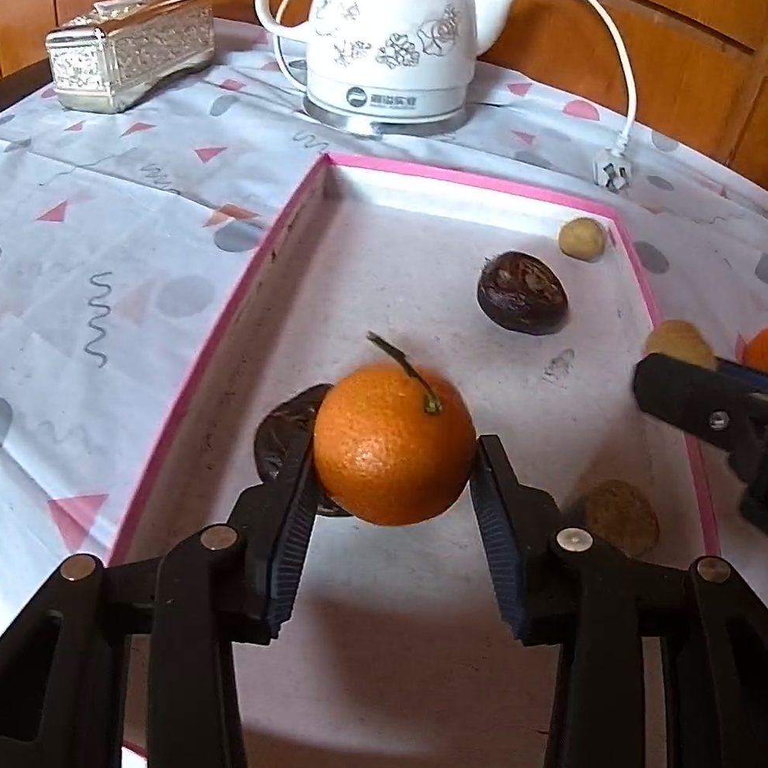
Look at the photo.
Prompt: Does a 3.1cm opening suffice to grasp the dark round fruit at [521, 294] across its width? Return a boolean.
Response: false

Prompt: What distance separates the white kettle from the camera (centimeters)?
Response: It's about 31.4cm away.

